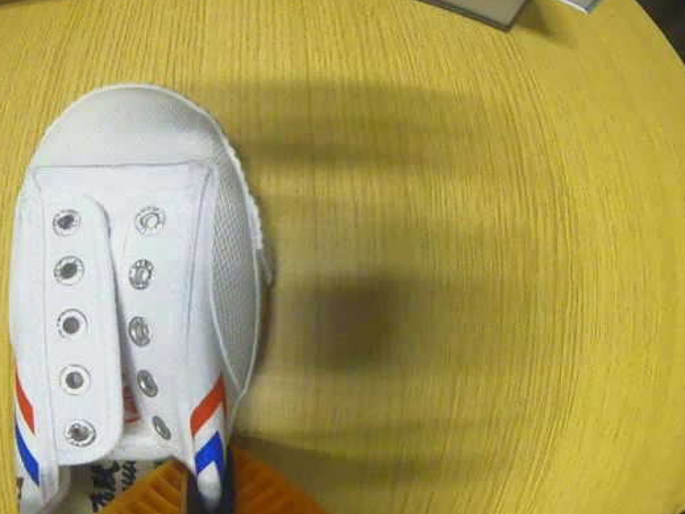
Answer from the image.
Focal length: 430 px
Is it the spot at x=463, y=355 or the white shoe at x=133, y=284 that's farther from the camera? the spot at x=463, y=355
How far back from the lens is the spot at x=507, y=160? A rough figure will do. 19 cm
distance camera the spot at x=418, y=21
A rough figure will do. 20 cm
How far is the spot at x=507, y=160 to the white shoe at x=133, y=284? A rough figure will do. 17 cm
